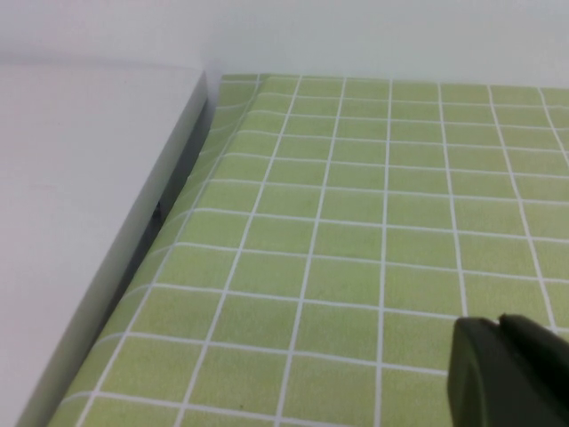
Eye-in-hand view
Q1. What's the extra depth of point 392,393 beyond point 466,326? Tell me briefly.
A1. Close to 15.0 centimetres.

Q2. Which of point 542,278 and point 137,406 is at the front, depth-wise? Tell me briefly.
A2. Point 137,406 is the nearer one.

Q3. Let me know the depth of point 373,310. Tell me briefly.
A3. Somewhere near 29.5 centimetres.

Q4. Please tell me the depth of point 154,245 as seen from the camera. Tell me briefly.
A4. The depth is 34.8 centimetres.

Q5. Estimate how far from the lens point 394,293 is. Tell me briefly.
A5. It's roughly 30.6 centimetres from the lens.

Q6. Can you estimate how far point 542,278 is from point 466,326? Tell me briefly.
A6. Roughly 24.0 centimetres.

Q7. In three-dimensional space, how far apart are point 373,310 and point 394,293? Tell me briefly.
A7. Roughly 1.9 centimetres in a straight line.

